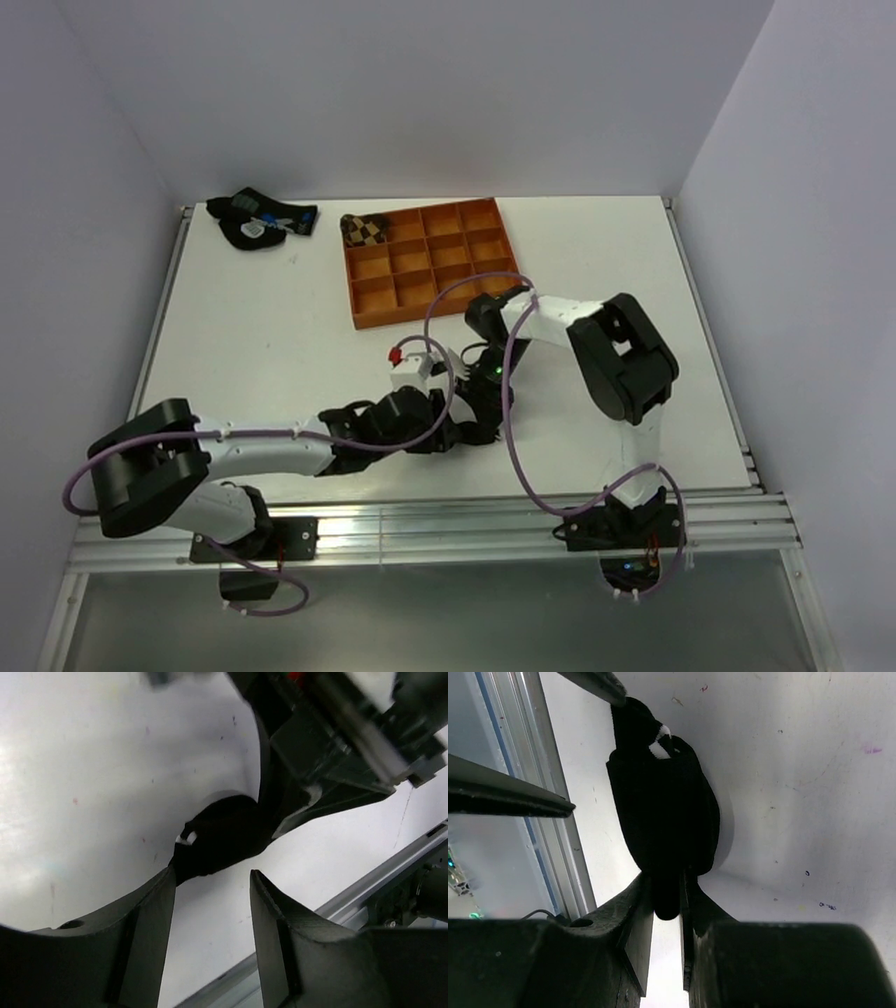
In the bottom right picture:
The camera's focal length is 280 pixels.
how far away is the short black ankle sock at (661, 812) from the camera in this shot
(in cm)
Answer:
11.6 cm
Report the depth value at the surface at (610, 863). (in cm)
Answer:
20.7 cm
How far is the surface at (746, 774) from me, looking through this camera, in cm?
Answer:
11.4 cm
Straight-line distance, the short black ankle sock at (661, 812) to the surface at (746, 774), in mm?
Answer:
38 mm
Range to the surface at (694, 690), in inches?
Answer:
4.5 in
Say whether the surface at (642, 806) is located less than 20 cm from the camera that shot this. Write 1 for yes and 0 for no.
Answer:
1
